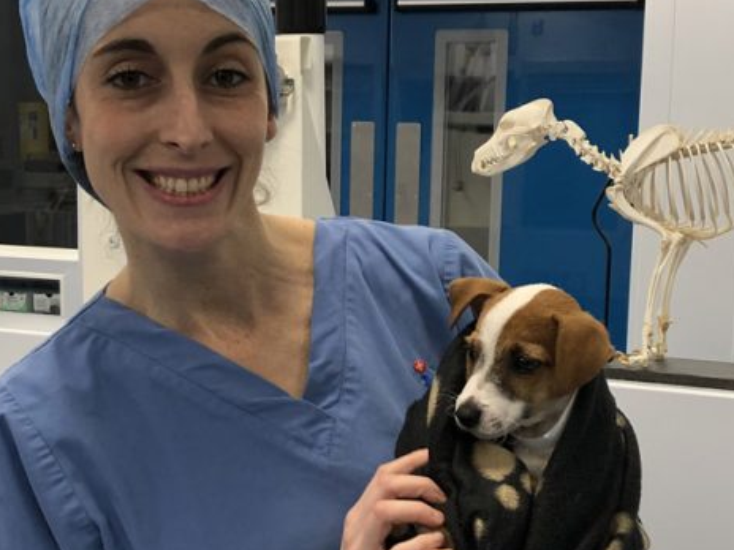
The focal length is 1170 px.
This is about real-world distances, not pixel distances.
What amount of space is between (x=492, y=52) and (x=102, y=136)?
109 inches

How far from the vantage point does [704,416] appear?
5.14ft

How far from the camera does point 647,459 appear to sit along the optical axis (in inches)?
63.1

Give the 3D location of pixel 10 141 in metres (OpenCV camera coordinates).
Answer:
(-1.24, -0.47, 4.10)

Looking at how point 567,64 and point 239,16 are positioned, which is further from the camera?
point 567,64

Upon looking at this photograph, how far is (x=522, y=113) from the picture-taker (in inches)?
77.7

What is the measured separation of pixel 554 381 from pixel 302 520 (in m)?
0.25

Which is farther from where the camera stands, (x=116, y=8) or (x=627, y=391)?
(x=627, y=391)

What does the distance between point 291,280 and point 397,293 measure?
0.33 ft

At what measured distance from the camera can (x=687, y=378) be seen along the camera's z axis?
5.29 ft

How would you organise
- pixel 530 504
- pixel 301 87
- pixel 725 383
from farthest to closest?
pixel 301 87 > pixel 725 383 > pixel 530 504

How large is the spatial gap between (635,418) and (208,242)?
882 millimetres

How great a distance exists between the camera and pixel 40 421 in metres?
0.96

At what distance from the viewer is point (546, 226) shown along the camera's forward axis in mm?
3535

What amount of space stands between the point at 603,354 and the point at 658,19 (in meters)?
2.44

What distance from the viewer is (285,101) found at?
6.21 ft

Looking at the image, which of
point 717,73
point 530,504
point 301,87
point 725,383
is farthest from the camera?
point 717,73

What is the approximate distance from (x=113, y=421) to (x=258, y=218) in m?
0.22

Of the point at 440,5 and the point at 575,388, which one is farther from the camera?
the point at 440,5

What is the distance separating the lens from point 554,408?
89 centimetres

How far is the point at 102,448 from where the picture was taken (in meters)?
0.96

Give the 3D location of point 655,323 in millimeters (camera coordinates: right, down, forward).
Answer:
(454, 76, 1830)

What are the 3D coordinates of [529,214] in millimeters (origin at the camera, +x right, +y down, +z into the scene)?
(494, -185, 3552)
